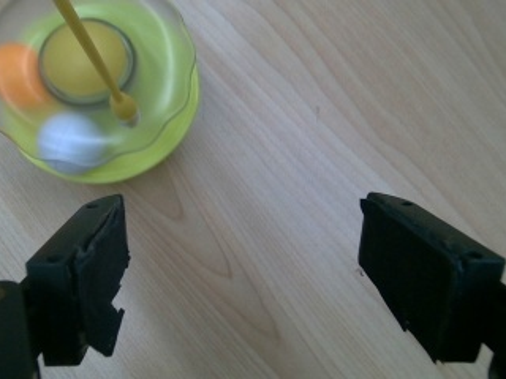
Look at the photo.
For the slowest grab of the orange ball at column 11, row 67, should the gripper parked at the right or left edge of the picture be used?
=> Right
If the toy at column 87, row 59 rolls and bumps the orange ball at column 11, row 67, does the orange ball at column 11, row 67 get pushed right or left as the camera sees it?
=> Left
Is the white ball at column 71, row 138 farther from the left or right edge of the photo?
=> Right
